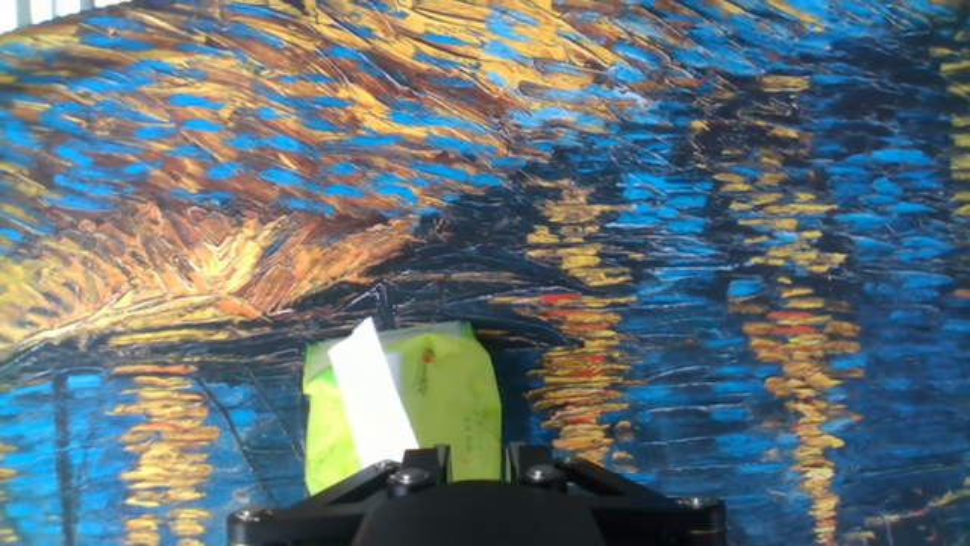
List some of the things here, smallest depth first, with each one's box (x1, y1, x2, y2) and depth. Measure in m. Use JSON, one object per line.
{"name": "white paper strip", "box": [327, 318, 418, 467], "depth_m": 0.294}
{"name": "green plastic packet", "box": [303, 322, 502, 494], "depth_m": 0.367}

